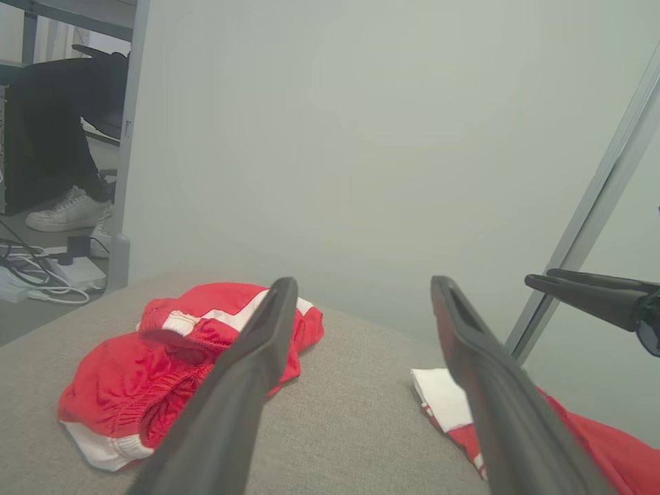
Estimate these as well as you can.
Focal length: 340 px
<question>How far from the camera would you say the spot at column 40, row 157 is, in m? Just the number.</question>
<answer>1.316</answer>
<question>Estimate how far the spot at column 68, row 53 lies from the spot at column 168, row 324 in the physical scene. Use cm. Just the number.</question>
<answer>187.6</answer>
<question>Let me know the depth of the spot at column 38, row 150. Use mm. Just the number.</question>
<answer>1300</answer>
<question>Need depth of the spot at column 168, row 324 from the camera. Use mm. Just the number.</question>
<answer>281</answer>
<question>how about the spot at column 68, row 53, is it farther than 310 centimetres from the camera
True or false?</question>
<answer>false</answer>
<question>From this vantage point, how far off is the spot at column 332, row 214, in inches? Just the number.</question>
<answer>29.5</answer>
